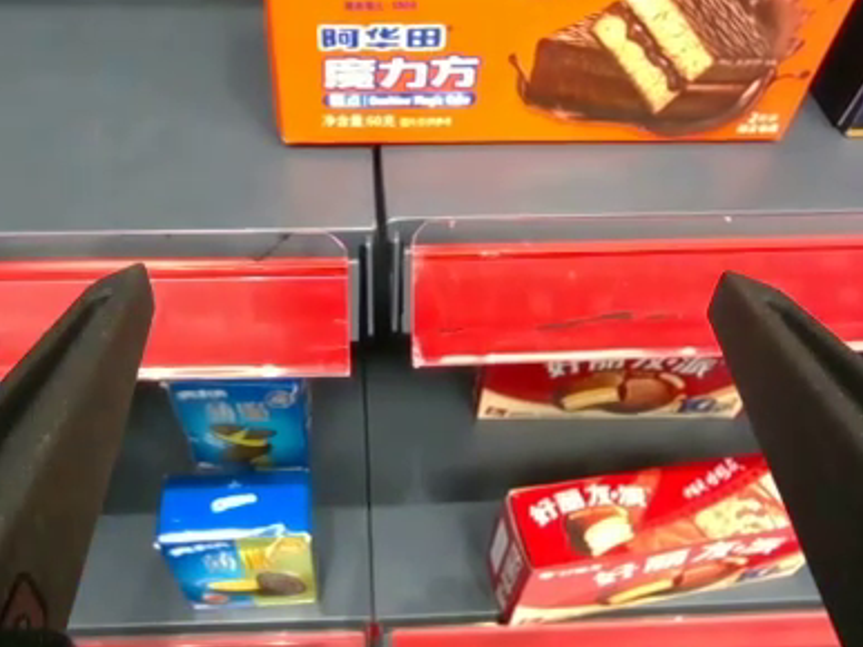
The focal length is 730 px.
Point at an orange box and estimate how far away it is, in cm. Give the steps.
Position in the image: (567, 23)
Endpoints: (266, 29), (837, 29)
Apparent size = 837 - 266 = 571 px
Real size ≈ 17.4 cm
Distance = focal length · real size / apparent size = 730 · 17.4 / 571 = 22.2 cm
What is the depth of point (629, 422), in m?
0.624
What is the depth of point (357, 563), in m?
0.557
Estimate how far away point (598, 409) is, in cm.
62.5
